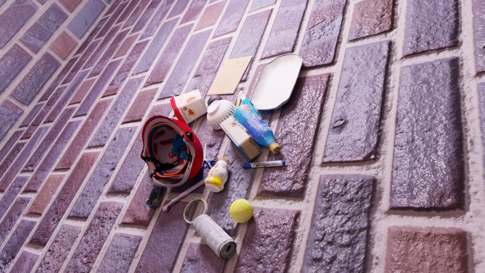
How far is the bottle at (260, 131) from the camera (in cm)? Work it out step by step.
Endpoints: (239, 105), (276, 153)
Actual size: about 19.6 cm
Size in pixels = sqrt((276 - 239)^2 + (153 - 105)^2) = 61 px
Focal length: about 350 px
Distance from the camera = focal length * actual size / size in pixels = 350 * 19.6 / 61 = 112.5 cm
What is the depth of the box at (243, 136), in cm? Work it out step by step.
Endpoints: (226, 119), (256, 156)
Actual size: about 15.6 cm
Size in pixels = sqrt((256 - 226)^2 + (156 - 119)^2) = 48 px
Distance from the camera = focal length * actual size / size in pixels = 350 * 15.6 / 48 = 113.8 cm
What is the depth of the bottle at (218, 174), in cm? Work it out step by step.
Endpoints: (225, 158), (210, 191)
Actual size: about 11.5 cm
Size in pixels = sqrt((225 - 210)^2 + (191 - 158)^2) = 36 px
Distance from the camera = focal length * actual size / size in pixels = 350 * 11.5 / 36 = 111.8 cm
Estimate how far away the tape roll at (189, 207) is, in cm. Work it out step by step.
Endpoints: (184, 219), (206, 202)
Actual size: about 9.0 cm
Size in pixels = sqrt((206 - 184)^2 + (219 - 202)^2) = 28 px
Distance from the camera = focal length * actual size / size in pixels = 350 * 9.0 / 28 = 112.5 cm
